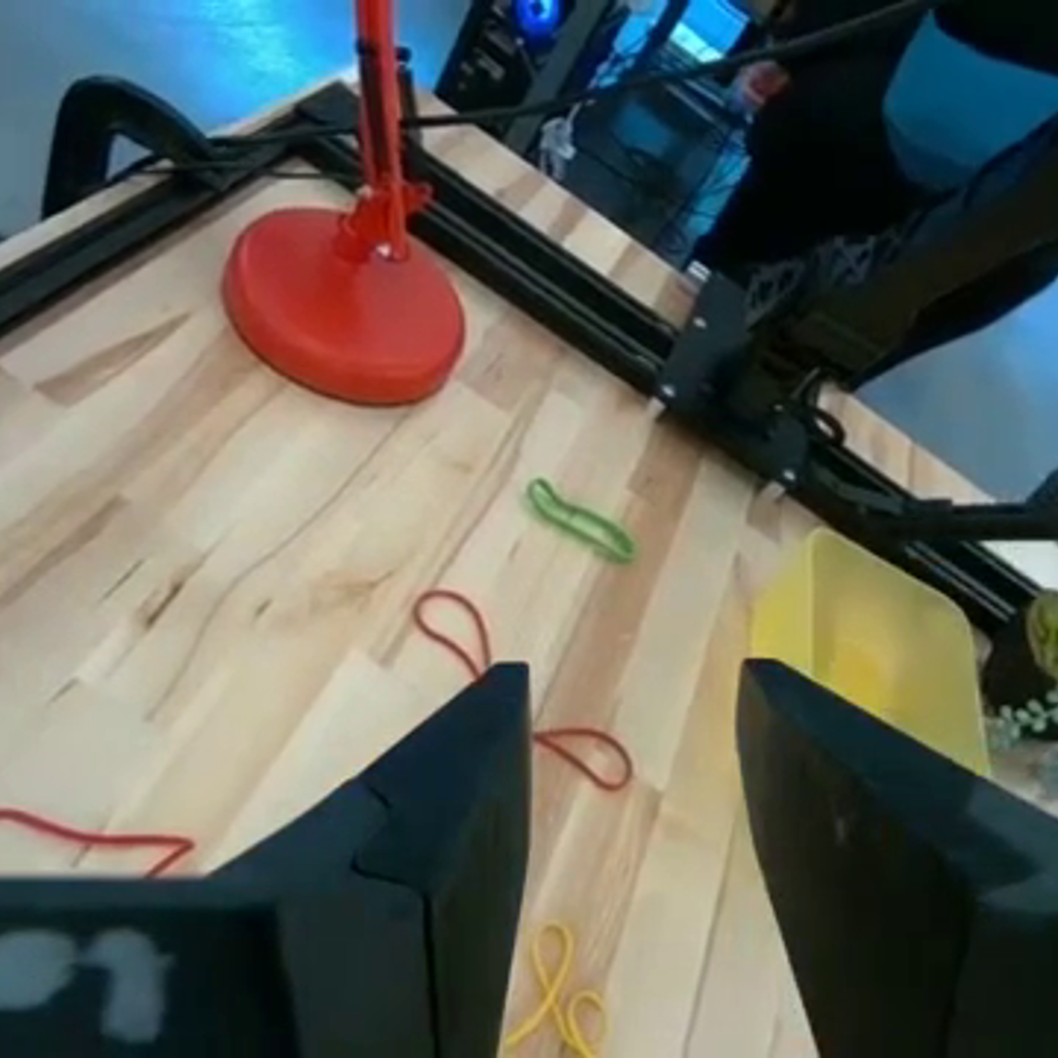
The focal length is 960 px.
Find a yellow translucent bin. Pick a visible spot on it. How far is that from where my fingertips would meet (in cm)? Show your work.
Where the fingertips would meet: at (647, 704), depth ≈ 11.0 cm
Yellow translucent bin: at (856, 621), depth ≈ 64.3 cm
Ahead = object depth - fingertip depth = 64.3 - 11.0 = 53.3 cm
Right of the fingertips ≈ 19.1 cm
Down from the fingertips ≈ 3.7 cm
Distance = √(ahead² + right² + down²) = √(53.3² + 19.1² + 3.7²) = 56.7 cm
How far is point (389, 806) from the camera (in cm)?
7.1
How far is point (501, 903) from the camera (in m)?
0.08
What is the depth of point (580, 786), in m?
0.48
